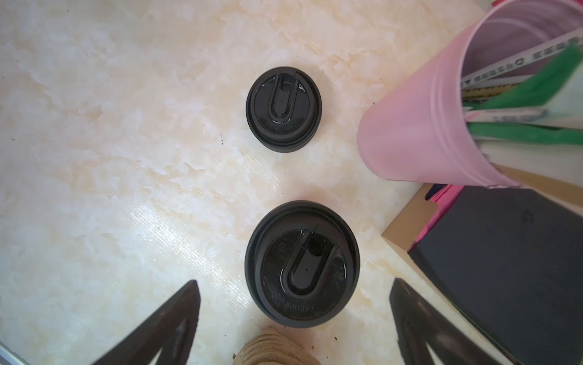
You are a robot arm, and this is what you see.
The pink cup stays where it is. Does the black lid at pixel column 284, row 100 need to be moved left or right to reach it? Right
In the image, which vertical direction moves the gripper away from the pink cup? Down
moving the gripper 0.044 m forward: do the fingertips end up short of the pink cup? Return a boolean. True
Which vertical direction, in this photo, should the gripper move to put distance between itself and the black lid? Down
